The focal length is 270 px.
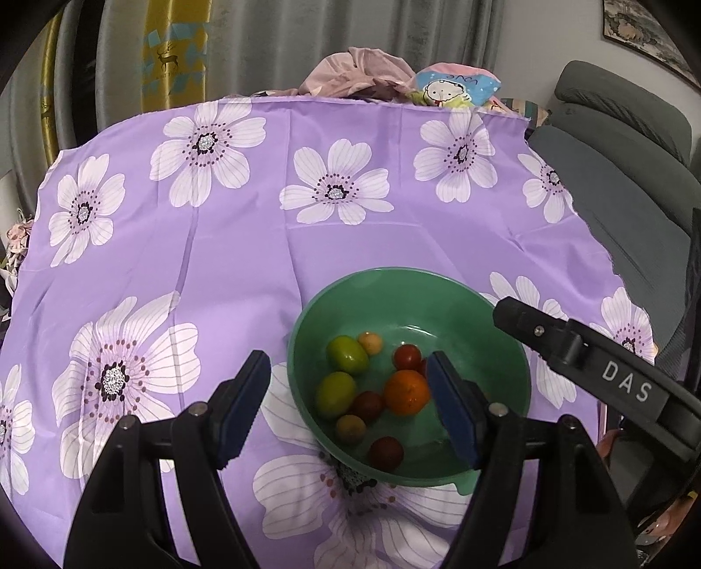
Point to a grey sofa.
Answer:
(613, 175)

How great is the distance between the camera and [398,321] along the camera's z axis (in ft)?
0.957

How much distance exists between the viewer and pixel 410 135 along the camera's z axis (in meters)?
0.530

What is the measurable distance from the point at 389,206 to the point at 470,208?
21.2 centimetres

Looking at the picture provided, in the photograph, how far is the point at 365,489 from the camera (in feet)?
0.563

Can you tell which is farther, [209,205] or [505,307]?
[209,205]

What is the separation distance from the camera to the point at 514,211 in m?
0.552

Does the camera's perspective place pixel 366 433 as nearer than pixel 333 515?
No

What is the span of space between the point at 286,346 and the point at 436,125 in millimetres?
558

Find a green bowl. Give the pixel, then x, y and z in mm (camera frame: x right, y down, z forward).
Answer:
(333, 302), at (-17, 14, 246)

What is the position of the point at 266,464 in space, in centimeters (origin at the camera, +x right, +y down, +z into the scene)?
(-7.1, 14.7, 17.9)

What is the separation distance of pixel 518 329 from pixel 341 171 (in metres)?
0.521

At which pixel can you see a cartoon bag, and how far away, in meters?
(451, 87), 0.482 meters

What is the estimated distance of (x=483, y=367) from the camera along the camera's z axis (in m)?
0.247

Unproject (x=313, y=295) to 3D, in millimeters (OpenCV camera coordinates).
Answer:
(-46, 11, 314)

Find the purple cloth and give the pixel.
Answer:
(245, 245)

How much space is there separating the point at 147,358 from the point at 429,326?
0.319m

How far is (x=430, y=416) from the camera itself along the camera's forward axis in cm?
22.7

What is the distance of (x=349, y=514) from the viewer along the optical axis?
140mm

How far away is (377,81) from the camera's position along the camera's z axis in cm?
44.0

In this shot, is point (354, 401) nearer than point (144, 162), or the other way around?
point (354, 401)
